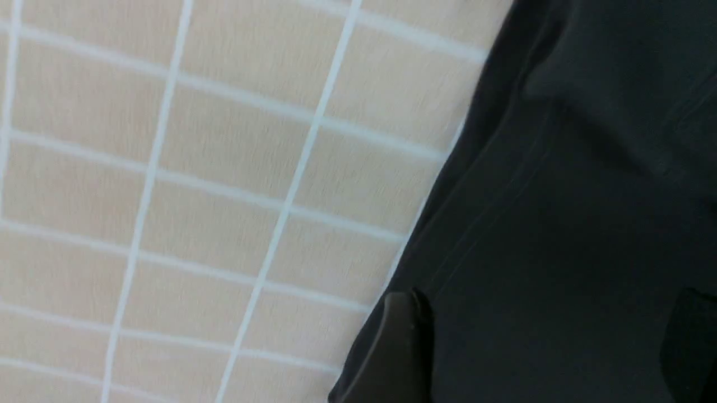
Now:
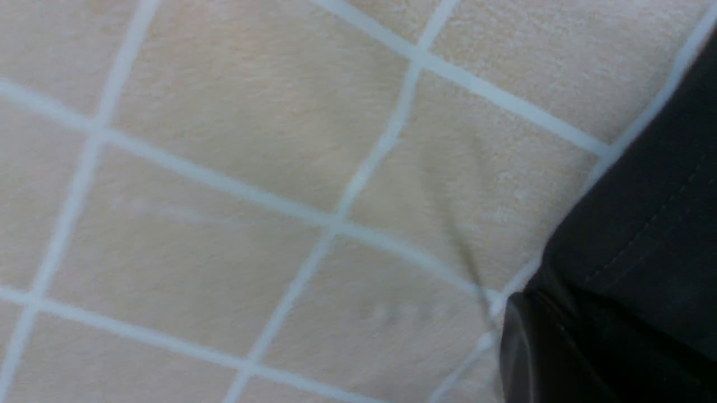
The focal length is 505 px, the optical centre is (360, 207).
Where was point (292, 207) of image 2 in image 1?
[216, 347]
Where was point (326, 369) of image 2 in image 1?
out of view
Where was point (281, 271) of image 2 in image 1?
[217, 373]
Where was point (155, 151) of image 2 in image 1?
[150, 331]
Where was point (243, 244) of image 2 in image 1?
[196, 363]
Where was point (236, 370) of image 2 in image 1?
out of view
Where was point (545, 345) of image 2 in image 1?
on the gripper
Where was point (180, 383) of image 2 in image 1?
out of view
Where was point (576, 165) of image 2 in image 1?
[352, 321]
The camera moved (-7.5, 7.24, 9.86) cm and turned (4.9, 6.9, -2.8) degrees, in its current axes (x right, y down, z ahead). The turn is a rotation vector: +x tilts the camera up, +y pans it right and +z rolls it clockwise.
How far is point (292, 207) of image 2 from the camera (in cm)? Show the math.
In image 1: (216, 347)
Lens distortion: small
With the camera's turn undone = (216, 347) rotated by (-4.9, -6.9, 2.8) degrees = (134, 393)
Parallax in y = 393 - 207 = 186 px
Pixels from centre = 393 - 207 = 186 px
Depth = (focal length × move down - pixels from centre × move ahead) / parallax = (505 × 7.24 - 186 × 9.86) / 186 = (3656.2 - 1833.96) / 186 = 1822.24 / 186 = 9.8 cm
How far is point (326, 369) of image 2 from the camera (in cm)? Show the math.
In image 1: out of view, so can't triangulate
Depth ≈ 11.8 cm
